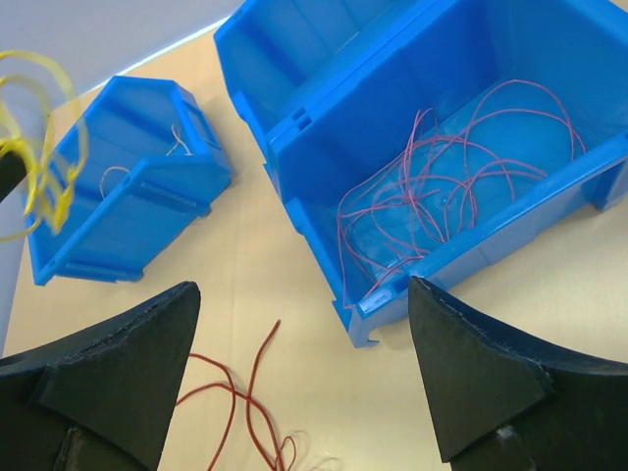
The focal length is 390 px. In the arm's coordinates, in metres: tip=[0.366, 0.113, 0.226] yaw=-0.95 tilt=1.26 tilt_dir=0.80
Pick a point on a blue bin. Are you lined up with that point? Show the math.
Blue bin: pixel (144, 183)
Where the gripper would land if lowered straight down: (433, 331)
Offset right in the picture ≈ -0.240 m
Offset up in the picture ≈ 0.149 m
Picture right, in the arm's axes = (cos(yaw), sin(yaw)) = (cos(-0.95), sin(-0.95)) = (0.582, -0.813)
Picture up, in the arm's axes = (-sin(yaw), cos(yaw)) = (0.813, 0.582)
Move = offset right * picture right + offset up * picture up = -0.240 * (0.582, -0.813) + 0.149 * (0.813, 0.582) = (-0.019, 0.282) m
New position = tip + move = (0.366, 0.113) + (-0.019, 0.282) = (0.347, 0.395) m
Distance to move = sqrt((-0.019)^2 + 0.282^2) = 0.283 m
Lined up (within 0.02 m)? 0.283 >= 0.02, so no
